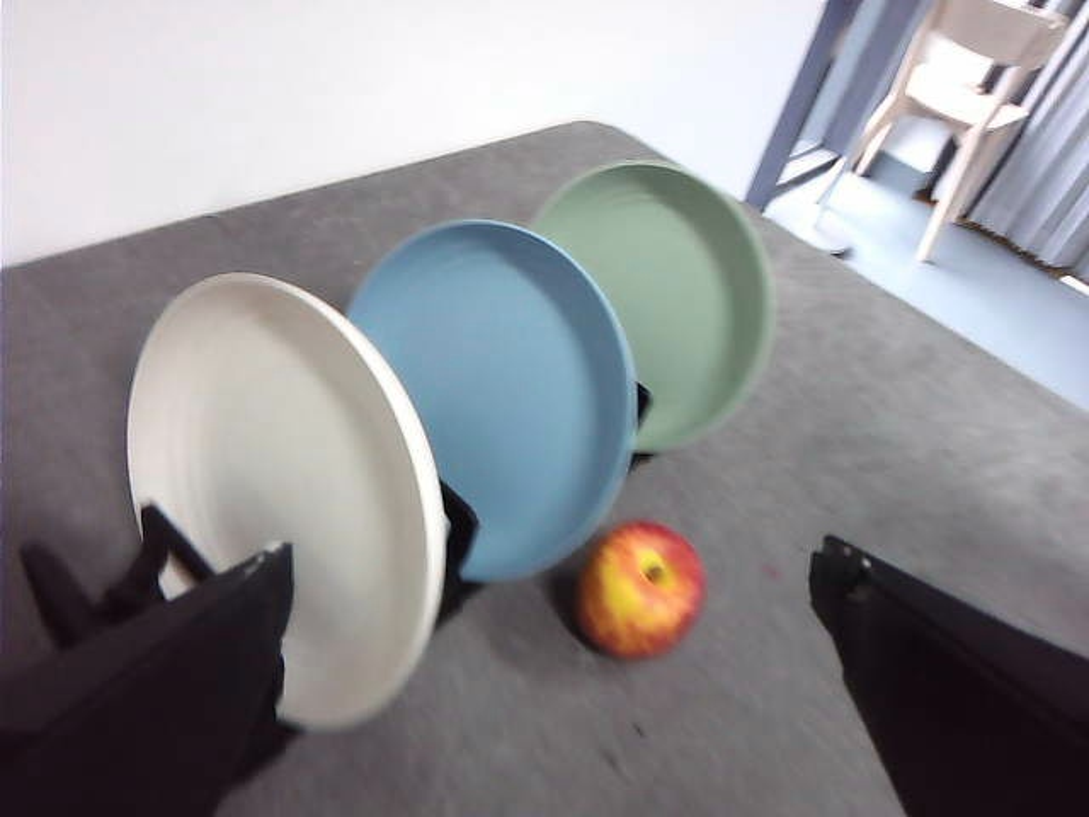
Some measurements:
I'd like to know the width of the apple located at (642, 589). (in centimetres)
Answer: 6.8
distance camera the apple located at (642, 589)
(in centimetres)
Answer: 42.9
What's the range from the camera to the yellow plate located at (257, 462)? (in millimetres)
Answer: 383
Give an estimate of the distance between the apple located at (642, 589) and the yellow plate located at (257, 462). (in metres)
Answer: 0.214
